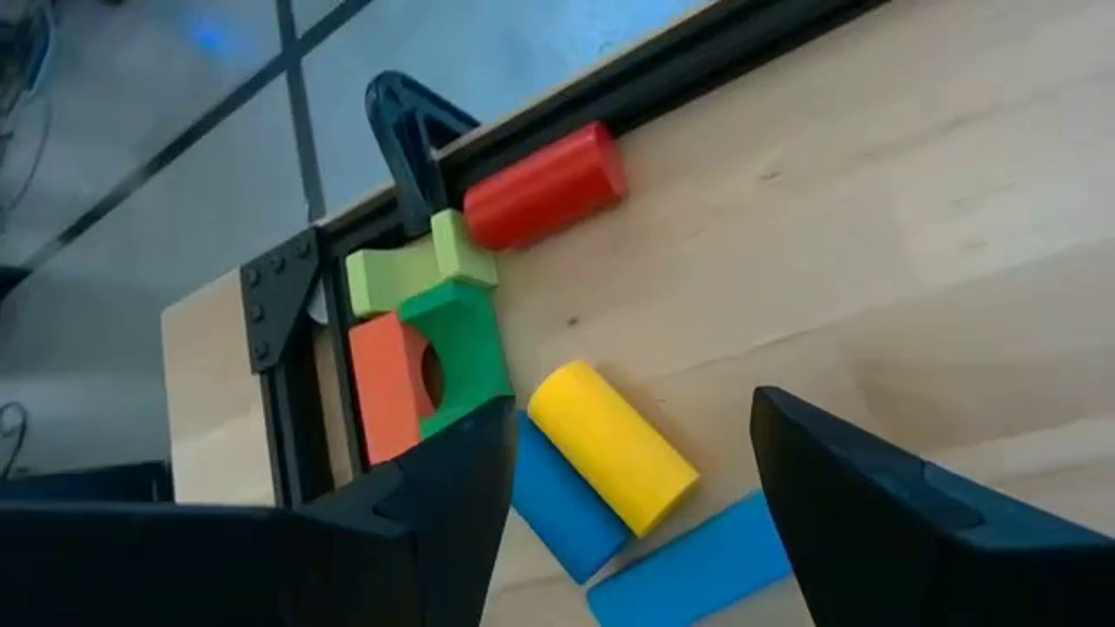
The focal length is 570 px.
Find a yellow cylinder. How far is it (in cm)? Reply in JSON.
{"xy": [605, 438], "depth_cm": 19.9}
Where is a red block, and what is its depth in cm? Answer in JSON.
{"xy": [567, 182], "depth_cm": 21.9}
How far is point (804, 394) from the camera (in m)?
0.20
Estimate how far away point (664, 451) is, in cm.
19.7
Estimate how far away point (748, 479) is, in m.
0.20
